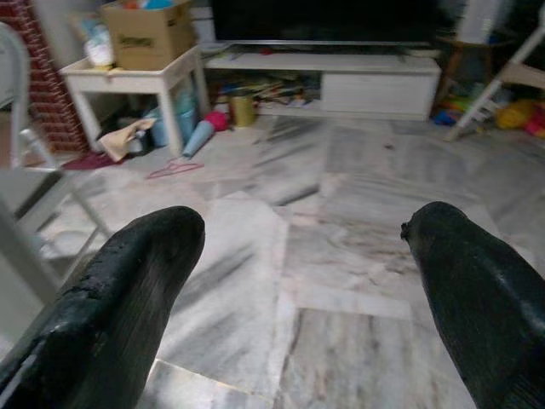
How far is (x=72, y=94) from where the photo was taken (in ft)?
4.727

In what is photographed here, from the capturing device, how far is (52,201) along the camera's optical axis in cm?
74.4

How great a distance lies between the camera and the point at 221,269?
1.026 meters

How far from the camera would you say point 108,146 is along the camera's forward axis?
1469 millimetres

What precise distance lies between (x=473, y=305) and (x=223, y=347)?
859mm

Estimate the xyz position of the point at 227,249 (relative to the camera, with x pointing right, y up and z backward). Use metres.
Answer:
(-0.140, -0.155, -1.089)

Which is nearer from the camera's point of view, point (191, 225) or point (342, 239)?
point (191, 225)

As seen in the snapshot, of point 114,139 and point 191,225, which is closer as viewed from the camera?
point 191,225

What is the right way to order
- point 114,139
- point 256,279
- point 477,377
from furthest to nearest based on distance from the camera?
point 114,139, point 256,279, point 477,377

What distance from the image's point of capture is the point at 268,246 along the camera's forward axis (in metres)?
1.091

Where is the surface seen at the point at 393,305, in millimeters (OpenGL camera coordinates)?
(322, -279, -910)

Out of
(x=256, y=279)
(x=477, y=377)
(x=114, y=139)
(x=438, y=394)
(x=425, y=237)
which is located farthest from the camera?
(x=114, y=139)

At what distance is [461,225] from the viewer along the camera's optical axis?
8.2 cm

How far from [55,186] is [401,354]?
889 mm

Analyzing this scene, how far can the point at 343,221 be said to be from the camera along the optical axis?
116.7cm

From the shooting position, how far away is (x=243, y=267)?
103.1cm

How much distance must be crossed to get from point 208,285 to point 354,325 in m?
0.414

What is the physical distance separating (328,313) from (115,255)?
901 mm

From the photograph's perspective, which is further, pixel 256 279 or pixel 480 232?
pixel 256 279

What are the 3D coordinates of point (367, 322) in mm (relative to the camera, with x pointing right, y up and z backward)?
(243, -312, -878)

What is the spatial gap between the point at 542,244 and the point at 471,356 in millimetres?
1254

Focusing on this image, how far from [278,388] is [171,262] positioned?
800mm

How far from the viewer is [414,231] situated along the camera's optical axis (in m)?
0.099
